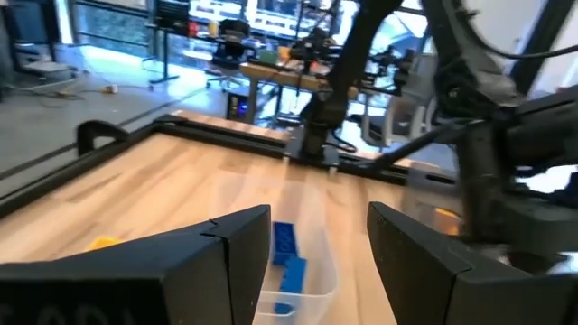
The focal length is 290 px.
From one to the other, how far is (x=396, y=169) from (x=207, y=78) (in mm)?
4241

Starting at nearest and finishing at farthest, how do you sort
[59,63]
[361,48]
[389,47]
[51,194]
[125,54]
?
[51,194]
[361,48]
[389,47]
[59,63]
[125,54]

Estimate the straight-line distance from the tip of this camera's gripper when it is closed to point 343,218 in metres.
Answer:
0.41

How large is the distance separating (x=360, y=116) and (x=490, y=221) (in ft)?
7.15

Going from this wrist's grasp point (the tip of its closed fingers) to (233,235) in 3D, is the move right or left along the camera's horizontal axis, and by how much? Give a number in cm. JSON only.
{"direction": "left", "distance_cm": 2.4}

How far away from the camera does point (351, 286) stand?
0.37 metres

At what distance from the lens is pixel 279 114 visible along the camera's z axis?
9.362 feet

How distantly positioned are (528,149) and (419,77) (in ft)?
6.95

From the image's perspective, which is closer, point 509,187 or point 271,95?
point 509,187

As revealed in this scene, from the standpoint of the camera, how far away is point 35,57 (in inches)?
133.92

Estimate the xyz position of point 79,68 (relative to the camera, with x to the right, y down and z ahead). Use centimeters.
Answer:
(-265.8, -121.5, 361.1)

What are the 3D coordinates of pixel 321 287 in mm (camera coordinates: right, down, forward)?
(37, 151, 361)

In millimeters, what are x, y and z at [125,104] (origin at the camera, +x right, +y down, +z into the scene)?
(-1761, -649, 3081)

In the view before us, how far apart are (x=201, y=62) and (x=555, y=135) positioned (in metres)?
4.58

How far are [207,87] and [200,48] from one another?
0.60 meters

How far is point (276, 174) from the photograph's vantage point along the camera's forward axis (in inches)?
23.97

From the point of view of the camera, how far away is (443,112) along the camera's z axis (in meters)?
0.34

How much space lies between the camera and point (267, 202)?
19.95 inches

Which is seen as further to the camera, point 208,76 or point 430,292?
point 208,76

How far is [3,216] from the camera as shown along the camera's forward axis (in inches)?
14.30

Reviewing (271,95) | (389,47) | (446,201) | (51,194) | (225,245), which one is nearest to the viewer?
(225,245)

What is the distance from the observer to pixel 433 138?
61.5 centimetres

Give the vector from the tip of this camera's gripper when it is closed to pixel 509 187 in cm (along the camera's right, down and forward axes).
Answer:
(20.6, 0.3, 17.7)

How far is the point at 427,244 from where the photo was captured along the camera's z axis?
0.07 metres

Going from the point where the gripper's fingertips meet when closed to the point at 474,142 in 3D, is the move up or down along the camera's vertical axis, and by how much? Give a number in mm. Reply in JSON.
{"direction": "up", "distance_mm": 44}

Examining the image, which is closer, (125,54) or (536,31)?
(536,31)

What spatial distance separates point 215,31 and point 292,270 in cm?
381.8
